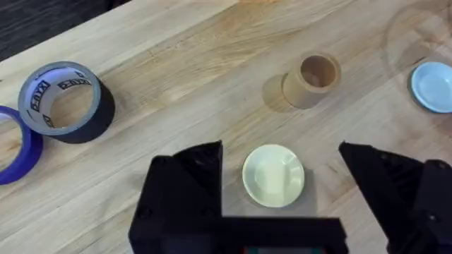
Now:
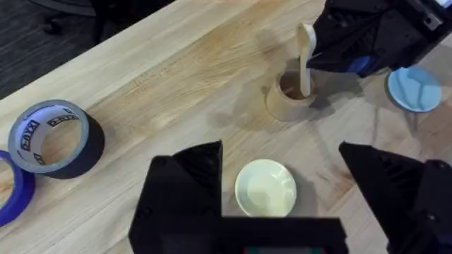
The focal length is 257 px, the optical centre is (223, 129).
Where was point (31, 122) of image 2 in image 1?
[42, 82]
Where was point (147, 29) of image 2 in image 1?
out of view
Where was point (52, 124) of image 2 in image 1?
[63, 87]
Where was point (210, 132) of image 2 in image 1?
[222, 112]
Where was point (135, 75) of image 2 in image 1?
[150, 45]
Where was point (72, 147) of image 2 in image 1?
[81, 112]
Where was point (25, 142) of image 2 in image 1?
[34, 103]
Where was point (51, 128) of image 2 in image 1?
[62, 91]
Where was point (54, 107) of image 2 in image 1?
[66, 69]
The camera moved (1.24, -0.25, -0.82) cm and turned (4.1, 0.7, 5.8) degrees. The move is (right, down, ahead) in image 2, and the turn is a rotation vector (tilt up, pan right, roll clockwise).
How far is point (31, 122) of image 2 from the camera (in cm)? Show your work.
In image 1: (42, 82)
Lens distortion: small
Without the rotation = (42, 82) rotated by (-4.1, -0.7, -5.8) degrees = (36, 119)
Disparity in x = 36 - 31 = 5 px, too small to triangulate
Depth by eye ~ 32.4 cm
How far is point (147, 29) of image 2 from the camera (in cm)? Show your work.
In image 1: out of view, so can't triangulate
Depth by eye ~ 41.9 cm
